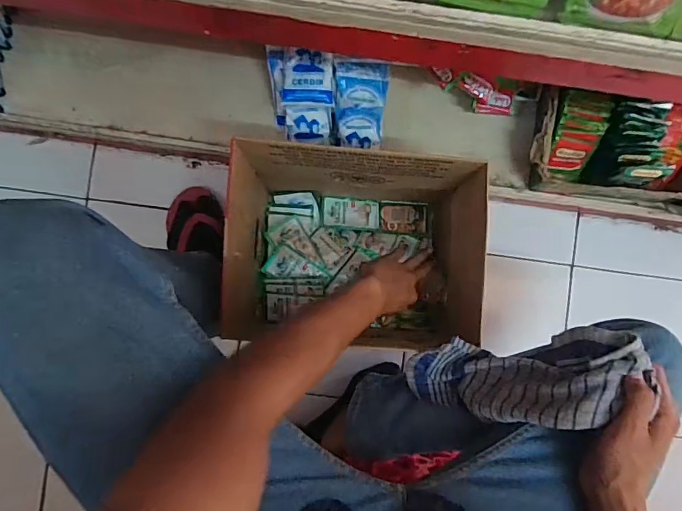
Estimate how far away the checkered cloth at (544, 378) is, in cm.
48.8
